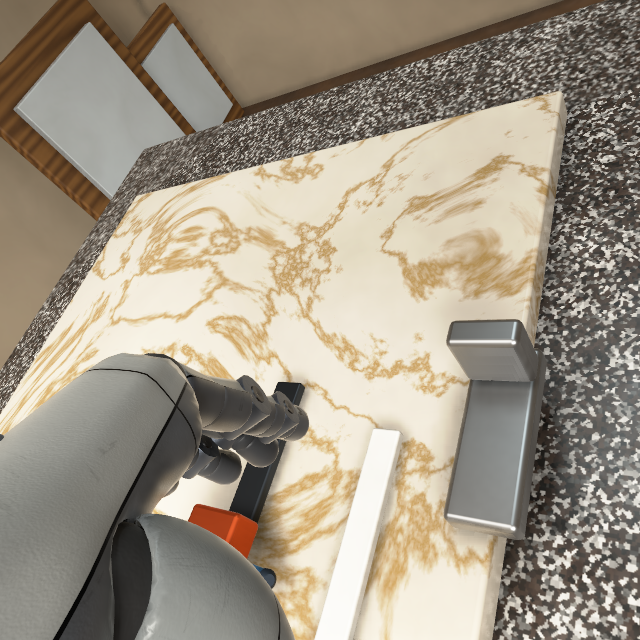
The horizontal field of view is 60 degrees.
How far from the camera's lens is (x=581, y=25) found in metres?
0.805

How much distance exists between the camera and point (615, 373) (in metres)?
0.498

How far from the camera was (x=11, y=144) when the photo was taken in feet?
6.897

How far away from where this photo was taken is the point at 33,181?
7.823 feet

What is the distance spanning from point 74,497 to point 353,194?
73.4 centimetres

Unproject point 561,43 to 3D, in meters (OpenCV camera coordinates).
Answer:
(0.351, -0.402, 0.805)

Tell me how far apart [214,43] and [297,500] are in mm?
2935

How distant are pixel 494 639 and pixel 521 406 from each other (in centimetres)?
18.1

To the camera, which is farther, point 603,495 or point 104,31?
point 104,31

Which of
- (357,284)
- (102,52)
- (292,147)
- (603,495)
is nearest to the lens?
(603,495)

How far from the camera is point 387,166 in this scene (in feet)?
2.563

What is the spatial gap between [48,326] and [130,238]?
0.259m

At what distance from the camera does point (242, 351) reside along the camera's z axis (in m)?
0.713

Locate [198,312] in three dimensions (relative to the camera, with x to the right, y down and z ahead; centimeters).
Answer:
(-17.9, -1.1, 81.4)

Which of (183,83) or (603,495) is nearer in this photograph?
(603,495)

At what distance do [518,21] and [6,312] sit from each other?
244.1cm

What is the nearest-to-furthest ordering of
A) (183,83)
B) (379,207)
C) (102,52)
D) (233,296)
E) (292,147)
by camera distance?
(379,207), (233,296), (292,147), (102,52), (183,83)

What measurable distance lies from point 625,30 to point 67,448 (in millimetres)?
901

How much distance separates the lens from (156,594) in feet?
0.284

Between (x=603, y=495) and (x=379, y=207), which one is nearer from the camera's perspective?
(x=603, y=495)

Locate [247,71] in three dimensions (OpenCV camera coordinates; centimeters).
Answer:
(-39.4, -135.1, 301.0)

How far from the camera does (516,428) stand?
447mm

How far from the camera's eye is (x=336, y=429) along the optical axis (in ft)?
1.866
